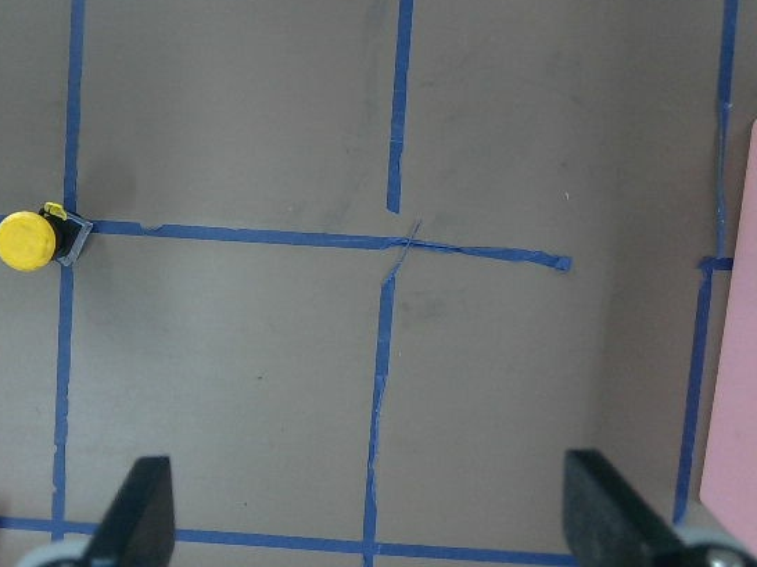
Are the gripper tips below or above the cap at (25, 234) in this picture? below
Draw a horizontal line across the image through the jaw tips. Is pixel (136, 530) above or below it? below
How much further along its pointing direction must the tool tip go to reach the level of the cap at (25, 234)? 10.0 inches
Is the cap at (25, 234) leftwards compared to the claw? yes
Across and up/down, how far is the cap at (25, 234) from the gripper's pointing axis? 7.9 inches left / 1.3 inches up
